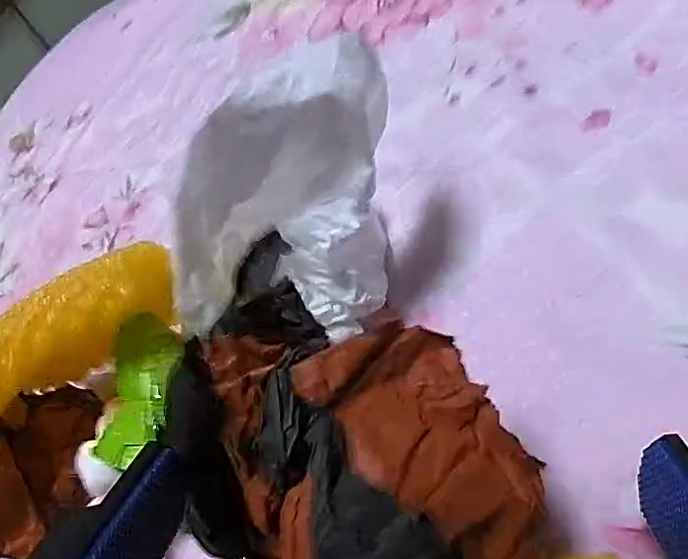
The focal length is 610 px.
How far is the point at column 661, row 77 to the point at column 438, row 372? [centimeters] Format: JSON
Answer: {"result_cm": 14.7}
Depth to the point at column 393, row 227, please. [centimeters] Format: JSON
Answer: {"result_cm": 19.4}
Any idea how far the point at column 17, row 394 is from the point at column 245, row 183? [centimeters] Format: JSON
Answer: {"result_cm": 9.3}
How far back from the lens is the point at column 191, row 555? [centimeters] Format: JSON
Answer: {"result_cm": 16.0}
